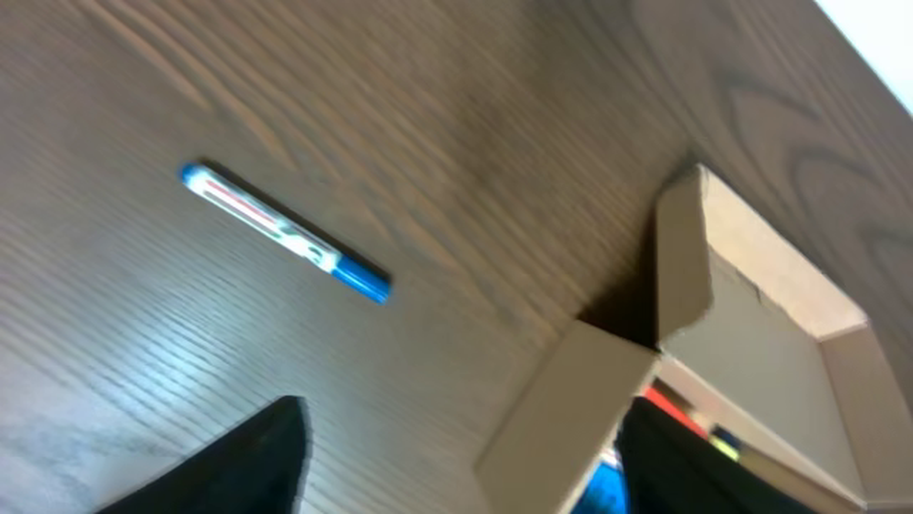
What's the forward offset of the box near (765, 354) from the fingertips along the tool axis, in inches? 7 inches.
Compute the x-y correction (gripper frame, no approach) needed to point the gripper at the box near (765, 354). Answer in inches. Right 8 inches / down 5 inches.
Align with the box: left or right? Right.
